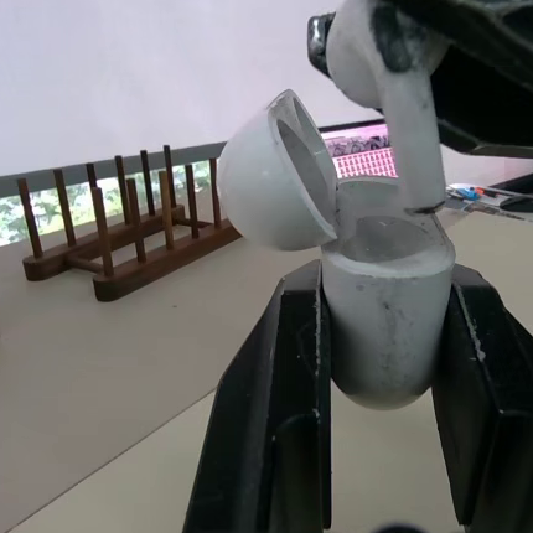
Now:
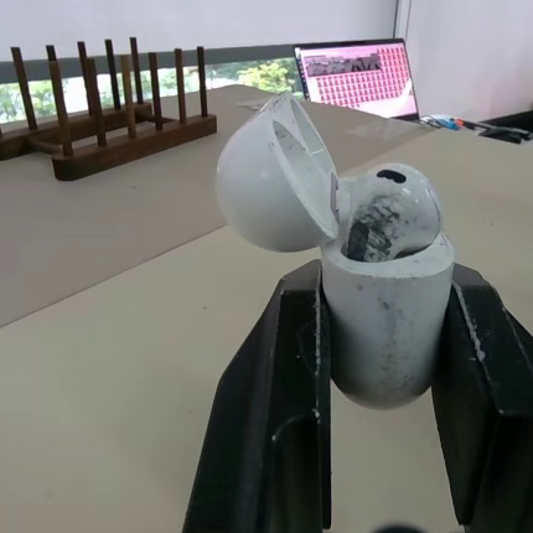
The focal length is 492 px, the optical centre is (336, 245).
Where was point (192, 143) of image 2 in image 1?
[228, 246]
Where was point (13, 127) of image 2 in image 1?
[52, 242]
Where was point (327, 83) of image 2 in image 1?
[347, 163]
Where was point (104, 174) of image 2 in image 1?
[144, 290]
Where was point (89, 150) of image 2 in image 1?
[129, 268]
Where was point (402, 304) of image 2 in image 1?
moved
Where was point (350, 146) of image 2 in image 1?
hidden
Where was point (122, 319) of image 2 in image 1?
[179, 478]
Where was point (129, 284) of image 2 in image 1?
[183, 431]
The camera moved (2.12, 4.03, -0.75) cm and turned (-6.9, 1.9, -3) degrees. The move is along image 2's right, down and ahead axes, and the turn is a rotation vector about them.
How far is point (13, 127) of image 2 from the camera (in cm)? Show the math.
In image 1: (52, 242)
Lens distortion: too large to triangulate
Estimated depth ≈ 49.0 cm
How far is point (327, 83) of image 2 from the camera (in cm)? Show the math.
In image 1: (347, 163)
Lens distortion: small
With the camera's turn undone = (347, 163) rotated by (6.9, -1.9, 3) degrees = (337, 101)
Shift in y = 101 - 83 = 18 px
Pixels from centre = 101 - 245 = -144 px
Depth = (focal length × move down - pixels from centre × move ahead) / shift = (492 × 4.03 - (-144) × (-0.75)) / 18 = (1982.76 - 108) / 18 = 1874.76 / 18 = 104.2 cm
